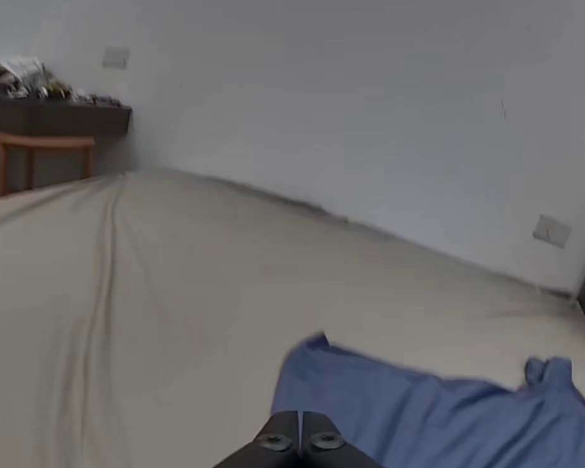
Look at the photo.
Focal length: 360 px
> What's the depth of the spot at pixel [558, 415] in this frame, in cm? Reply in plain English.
The distance from the camera to the spot at pixel [558, 415] is 48.2 centimetres.
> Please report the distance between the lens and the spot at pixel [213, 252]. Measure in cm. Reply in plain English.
From the viewpoint of this photo, the spot at pixel [213, 252] is 82.6 centimetres away.
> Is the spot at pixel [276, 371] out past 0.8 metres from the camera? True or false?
false
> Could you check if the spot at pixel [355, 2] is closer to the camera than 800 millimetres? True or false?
false
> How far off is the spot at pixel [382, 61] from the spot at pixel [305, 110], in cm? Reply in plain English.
The 3D distance between the spot at pixel [305, 110] and the spot at pixel [382, 61] comes to 37.8 centimetres.
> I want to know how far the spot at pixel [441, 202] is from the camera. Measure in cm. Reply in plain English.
From where the picture was taken, the spot at pixel [441, 202] is about 137.8 centimetres away.
